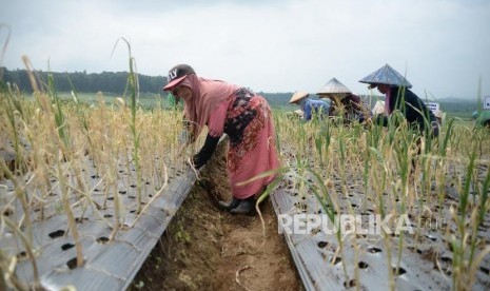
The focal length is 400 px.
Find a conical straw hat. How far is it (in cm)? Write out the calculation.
Position in the image: (386, 77)
Edges: (359, 80), (411, 84)
Apparent size = √((411 - 359)² + (84 - 80)²) = 52 px
Real size ≈ 43.9 cm
Depth = focal length × real size / apparent size = 400 × 43.9 / 52 = 337.7 cm
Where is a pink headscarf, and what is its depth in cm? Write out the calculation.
Position in the image: (203, 100)
Edges: (191, 139), (214, 80)
Apparent size = √((214 - 191)² + (139 - 80)²) = 63 px
Real size ≈ 45.8 cm
Depth = focal length × real size / apparent size = 400 × 45.8 / 63 = 290.8 cm
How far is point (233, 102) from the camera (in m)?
2.930
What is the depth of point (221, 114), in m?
2.865
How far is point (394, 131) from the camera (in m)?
2.175
